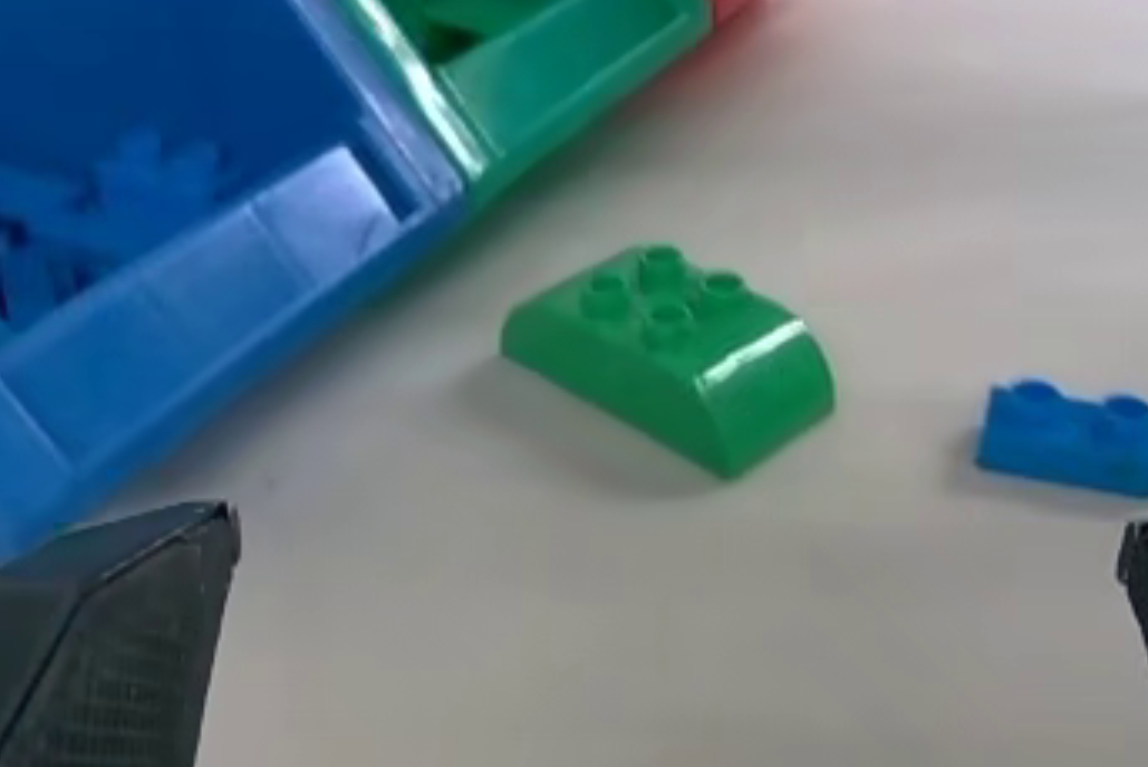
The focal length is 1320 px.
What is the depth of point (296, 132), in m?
0.27
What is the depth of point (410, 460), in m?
0.25
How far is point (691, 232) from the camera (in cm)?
31.8
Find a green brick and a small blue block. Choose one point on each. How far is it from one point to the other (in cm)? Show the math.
Green brick: pixel (650, 336), depth: about 24.7 cm
Small blue block: pixel (1052, 437), depth: about 23.5 cm
Gap across the image: about 7.4 cm
Depth gap = 24.7 - 23.5 = 1.2 cm
Distance = sqrt(gap across the image^2 + depth gap^2) = sqrt(7.4^2 + 1.2^2) = 7.5 cm
